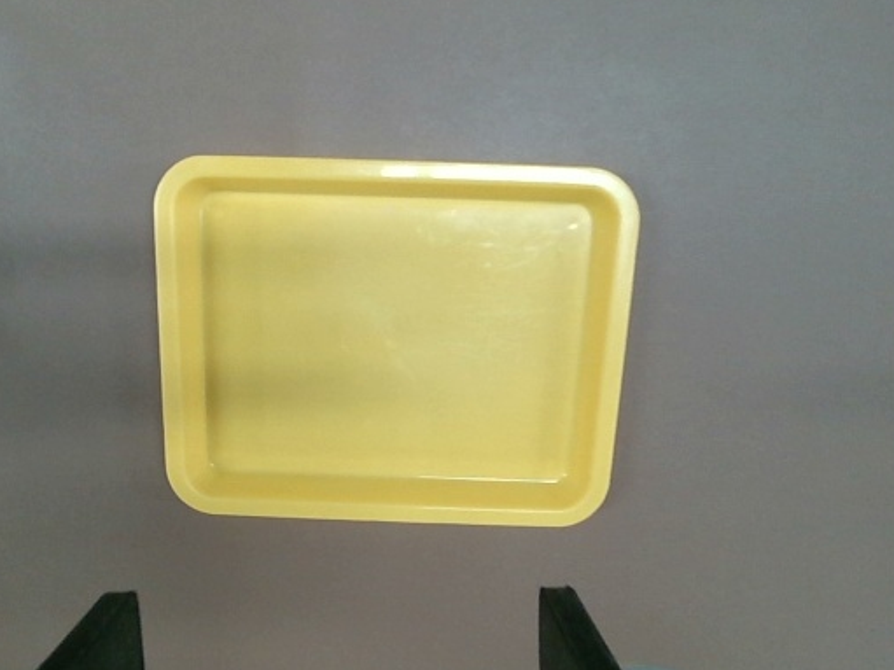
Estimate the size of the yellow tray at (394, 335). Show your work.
Actual size ~ 33.0 cm
Opposite edges: (162, 333), (624, 348)
Size in pixels = sqrt((624 - 162)**2 + (348 - 333)**2) = 462 px
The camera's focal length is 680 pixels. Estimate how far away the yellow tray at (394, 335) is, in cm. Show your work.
Depth = focal length * actual size / size in pixels = 680 * 33.0 / 462 = 48.6 cm
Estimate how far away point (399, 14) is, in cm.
45.8
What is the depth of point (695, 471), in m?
0.53
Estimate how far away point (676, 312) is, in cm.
49.9
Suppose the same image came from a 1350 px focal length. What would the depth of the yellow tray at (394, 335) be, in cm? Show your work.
Depth = focal length * actual size / size in pixels = 1350 * 33.0 / 462 = 96.4 cm
